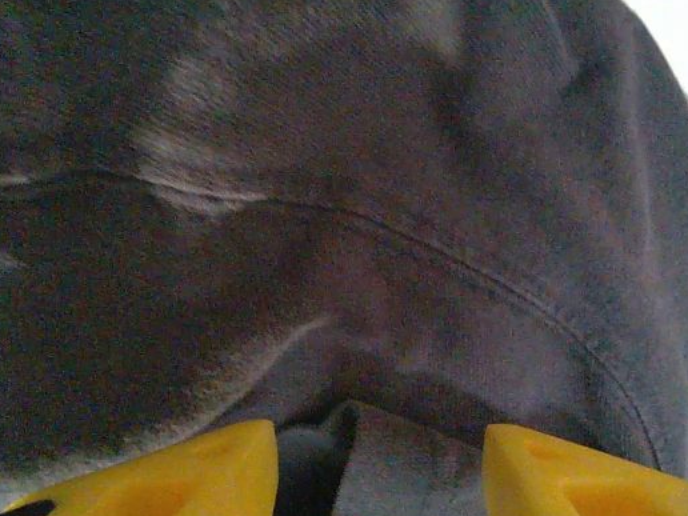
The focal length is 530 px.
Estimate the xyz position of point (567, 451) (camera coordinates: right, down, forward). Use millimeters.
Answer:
(34, 29, 77)

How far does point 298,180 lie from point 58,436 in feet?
0.190

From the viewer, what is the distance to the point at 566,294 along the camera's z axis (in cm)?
11.1

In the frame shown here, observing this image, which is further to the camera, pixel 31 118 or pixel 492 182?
pixel 492 182

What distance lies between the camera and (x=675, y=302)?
0.130 metres

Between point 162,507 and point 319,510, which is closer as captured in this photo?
point 162,507

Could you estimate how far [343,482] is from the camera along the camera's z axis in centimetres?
10.2

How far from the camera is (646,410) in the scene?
4.68 inches

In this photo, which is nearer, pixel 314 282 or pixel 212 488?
pixel 212 488

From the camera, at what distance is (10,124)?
0.267 ft

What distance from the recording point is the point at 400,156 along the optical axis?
99mm

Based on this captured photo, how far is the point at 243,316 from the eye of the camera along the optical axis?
3.67 inches

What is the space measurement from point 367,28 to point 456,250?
0.146 ft

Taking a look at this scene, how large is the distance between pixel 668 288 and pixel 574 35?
0.222 feet

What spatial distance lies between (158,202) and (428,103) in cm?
5.2

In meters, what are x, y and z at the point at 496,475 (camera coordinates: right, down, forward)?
(0.025, 0.035, 0.084)

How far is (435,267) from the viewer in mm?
103

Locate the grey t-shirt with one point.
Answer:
[350, 200]
